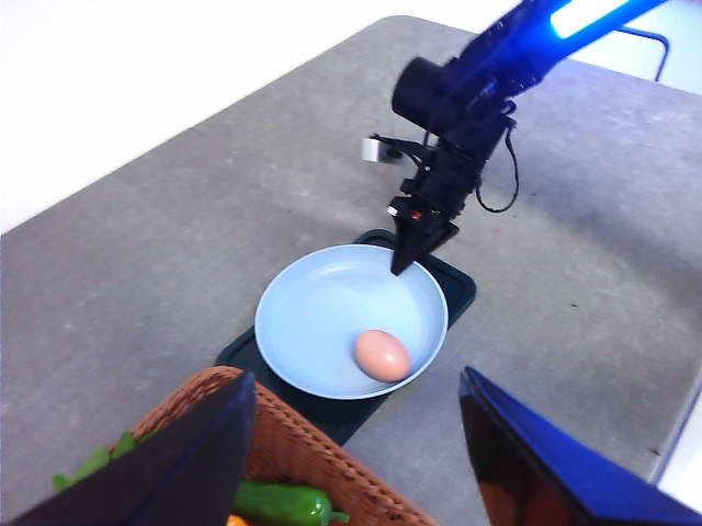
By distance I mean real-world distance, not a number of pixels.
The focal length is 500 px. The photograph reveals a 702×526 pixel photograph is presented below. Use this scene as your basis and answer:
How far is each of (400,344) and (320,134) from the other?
0.441m

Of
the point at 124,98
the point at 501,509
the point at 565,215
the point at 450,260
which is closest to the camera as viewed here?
the point at 501,509

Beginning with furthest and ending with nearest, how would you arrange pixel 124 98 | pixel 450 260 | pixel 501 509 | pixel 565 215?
pixel 124 98 > pixel 565 215 > pixel 450 260 > pixel 501 509

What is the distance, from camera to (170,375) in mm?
525

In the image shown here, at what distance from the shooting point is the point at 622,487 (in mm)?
74

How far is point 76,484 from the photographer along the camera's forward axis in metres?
0.076

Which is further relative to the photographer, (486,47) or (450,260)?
(450,260)

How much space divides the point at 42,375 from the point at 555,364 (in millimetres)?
539

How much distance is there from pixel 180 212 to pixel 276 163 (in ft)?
0.529

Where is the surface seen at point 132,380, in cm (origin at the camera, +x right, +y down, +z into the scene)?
(-24.3, 12.4, 52.4)

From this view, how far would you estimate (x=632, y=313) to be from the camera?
54.5 cm

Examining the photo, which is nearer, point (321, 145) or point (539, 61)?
point (539, 61)

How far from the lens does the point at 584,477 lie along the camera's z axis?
77mm

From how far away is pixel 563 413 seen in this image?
1.549 feet

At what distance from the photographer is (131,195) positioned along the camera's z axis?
0.738m

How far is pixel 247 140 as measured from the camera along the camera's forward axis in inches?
32.12

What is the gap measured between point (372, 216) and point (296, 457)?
0.349 metres

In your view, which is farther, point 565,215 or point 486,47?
point 565,215

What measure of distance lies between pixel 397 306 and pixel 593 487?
486mm

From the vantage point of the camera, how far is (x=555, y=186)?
0.695 metres

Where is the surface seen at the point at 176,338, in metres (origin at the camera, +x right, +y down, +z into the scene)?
(-0.210, 0.085, 0.557)

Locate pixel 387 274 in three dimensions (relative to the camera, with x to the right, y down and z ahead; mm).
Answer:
(27, 14, 586)

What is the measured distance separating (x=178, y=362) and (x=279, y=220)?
0.767ft
